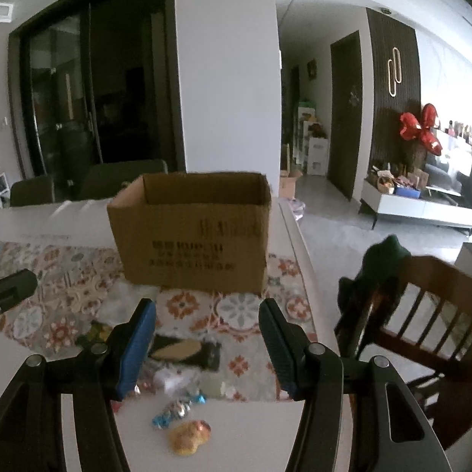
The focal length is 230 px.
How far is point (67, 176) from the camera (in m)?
1.696
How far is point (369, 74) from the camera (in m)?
1.452
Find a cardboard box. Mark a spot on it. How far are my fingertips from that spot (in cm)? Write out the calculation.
Where the fingertips would meet: pixel (209, 304), depth ≈ 12.9 cm
Cardboard box: pixel (183, 231), depth ≈ 31.1 cm
Ahead = object depth - fingertip depth = 31.1 - 12.9 = 18.2 cm
Right of the fingertips ≈ -3.3 cm
Down from the fingertips ≈ -4.8 cm
Total distance = √(ahead² + right² + down²) = √(18.2² + (-3.3)² + (-4.8)²) = 19.1 cm
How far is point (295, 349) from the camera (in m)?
0.072
